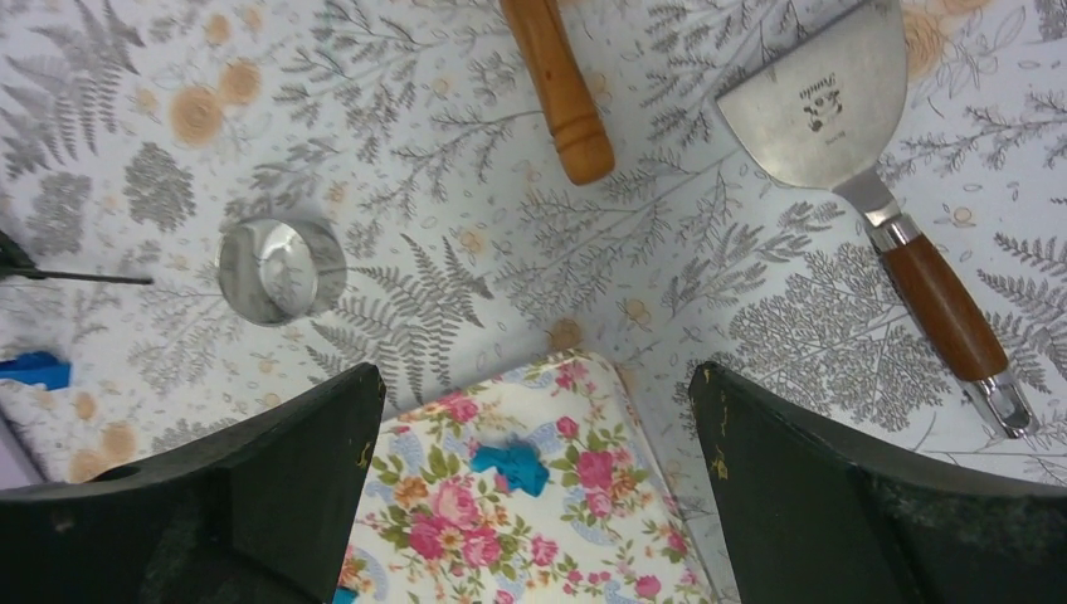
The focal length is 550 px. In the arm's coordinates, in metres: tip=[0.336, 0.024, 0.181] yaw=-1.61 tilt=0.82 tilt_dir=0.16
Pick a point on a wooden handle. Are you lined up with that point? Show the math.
Wooden handle: at (583, 145)
Where the gripper would land, going straight down: (603, 315)
Offset right in the picture ≈ -0.009 m
Offset up in the picture ≈ 0.094 m
Picture right, in the arm's axes = (cos(yaw), sin(yaw)) = (cos(-1.61), sin(-1.61)) = (-0.039, -0.999)
Picture up, in the arm's axes = (-sin(yaw), cos(yaw)) = (0.999, -0.039)
Move = offset right · picture right + offset up · picture up = -0.009 · (-0.039, -0.999) + 0.094 · (0.999, -0.039) = (0.094, 0.005) m
New position = tip + move = (0.336, 0.024) + (0.094, 0.005) = (0.430, 0.029) m
Distance to move = √(0.094² + 0.005²) = 0.094 m
Lined up (within 0.02 m)? 0.094 ≥ 0.02, so no
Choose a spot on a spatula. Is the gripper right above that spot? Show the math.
Spatula: at (813, 112)
Where the gripper would land, going straight down: (603, 315)
Offset right in the picture ≈ 0.112 m
Offset up in the picture ≈ 0.110 m
Picture right, in the arm's axes = (cos(yaw), sin(yaw)) = (cos(-1.61), sin(-1.61)) = (-0.039, -0.999)
Picture up, in the arm's axes = (-sin(yaw), cos(yaw)) = (0.999, -0.039)
Move = offset right · picture right + offset up · picture up = 0.112 · (-0.039, -0.999) + 0.110 · (0.999, -0.039) = (0.106, -0.116) m
New position = tip + move = (0.336, 0.024) + (0.106, -0.116) = (0.442, -0.092) m
Distance to move = √(0.106² + (-0.116)²) = 0.157 m
Lined up (within 0.02 m)? 0.157 ≥ 0.02, so no
